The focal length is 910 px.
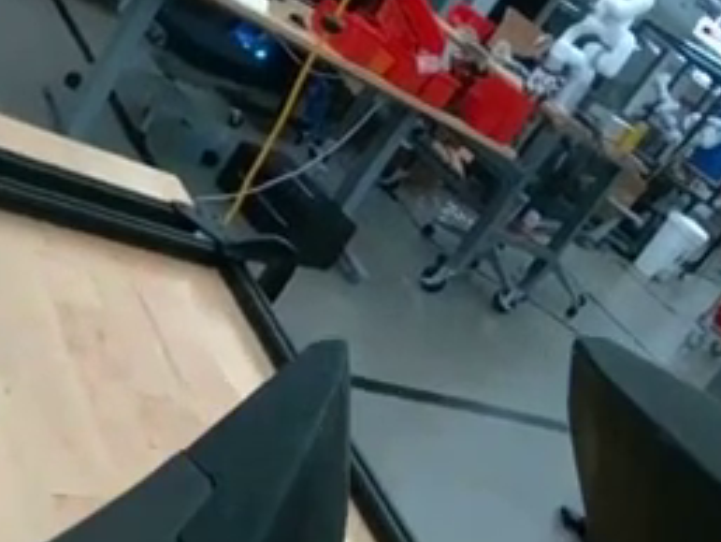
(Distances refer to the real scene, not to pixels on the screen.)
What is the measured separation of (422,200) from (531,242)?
2.552 feet

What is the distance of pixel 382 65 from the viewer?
10.228 ft

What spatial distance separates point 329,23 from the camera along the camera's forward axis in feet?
9.941

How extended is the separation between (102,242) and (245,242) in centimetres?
14.9

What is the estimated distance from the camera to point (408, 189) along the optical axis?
195.12 inches

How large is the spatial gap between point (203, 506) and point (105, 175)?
0.869 metres

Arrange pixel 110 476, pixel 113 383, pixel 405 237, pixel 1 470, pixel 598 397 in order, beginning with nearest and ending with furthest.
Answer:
pixel 598 397 → pixel 1 470 → pixel 110 476 → pixel 113 383 → pixel 405 237

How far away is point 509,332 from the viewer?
4194mm

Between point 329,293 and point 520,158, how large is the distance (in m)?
1.004

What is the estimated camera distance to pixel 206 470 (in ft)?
0.237

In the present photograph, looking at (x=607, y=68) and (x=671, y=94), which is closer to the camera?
(x=607, y=68)

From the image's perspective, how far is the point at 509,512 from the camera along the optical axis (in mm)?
2790

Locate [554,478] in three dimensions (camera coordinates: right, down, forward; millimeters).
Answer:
(673, 716, 3187)

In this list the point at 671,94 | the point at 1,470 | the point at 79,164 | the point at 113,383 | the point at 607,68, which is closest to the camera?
the point at 1,470

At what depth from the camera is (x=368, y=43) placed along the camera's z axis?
3.070m

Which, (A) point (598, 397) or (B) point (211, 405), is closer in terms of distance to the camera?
(A) point (598, 397)

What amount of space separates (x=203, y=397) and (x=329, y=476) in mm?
630

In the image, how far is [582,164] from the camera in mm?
4090

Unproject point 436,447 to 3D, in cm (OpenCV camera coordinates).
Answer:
(23.6, 54.5, 285.5)

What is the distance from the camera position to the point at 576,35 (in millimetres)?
3574

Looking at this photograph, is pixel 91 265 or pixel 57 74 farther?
pixel 57 74

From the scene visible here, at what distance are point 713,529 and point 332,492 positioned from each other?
0.114 ft

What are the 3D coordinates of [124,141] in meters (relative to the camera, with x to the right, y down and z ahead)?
(-0.873, -0.481, 3.346)
